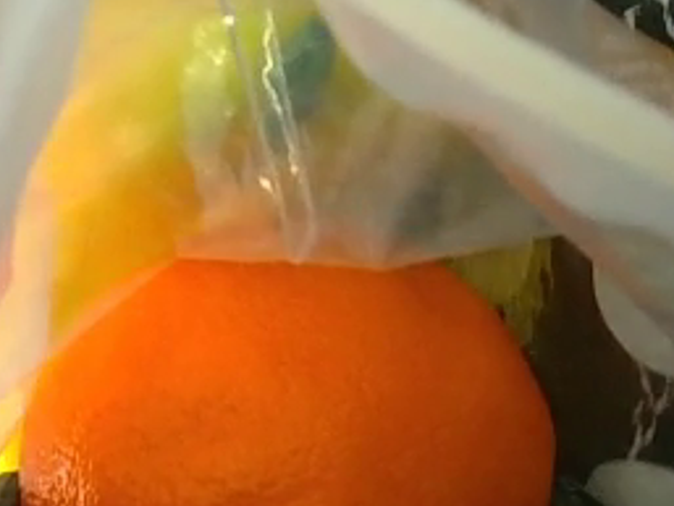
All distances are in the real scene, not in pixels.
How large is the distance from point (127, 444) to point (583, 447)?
0.07 m

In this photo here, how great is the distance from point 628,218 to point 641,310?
0.074 feet

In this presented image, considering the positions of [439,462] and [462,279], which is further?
[462,279]

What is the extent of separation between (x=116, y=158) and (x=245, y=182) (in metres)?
0.02

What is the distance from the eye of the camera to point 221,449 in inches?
4.51

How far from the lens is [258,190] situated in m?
0.13

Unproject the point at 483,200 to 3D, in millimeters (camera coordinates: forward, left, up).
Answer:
(134, -19, 6)

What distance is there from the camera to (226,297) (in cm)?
12.4

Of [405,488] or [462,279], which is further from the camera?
[462,279]

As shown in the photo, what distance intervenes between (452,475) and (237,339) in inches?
1.17

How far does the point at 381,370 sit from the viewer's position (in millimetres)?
119

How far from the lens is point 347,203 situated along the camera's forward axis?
130 millimetres

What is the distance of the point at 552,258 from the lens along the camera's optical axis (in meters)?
0.15

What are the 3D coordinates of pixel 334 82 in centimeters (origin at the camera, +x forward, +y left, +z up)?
(13.1, 0.0, 2.1)

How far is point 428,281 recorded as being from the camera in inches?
5.18

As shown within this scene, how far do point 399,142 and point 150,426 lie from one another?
4.7 cm

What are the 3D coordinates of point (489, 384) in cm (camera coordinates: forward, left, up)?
(12.5, -1.8, -1.6)

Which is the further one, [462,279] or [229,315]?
[462,279]

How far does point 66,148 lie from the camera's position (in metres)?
0.14

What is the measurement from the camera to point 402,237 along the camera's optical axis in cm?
13.1

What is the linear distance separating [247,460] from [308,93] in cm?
4.7
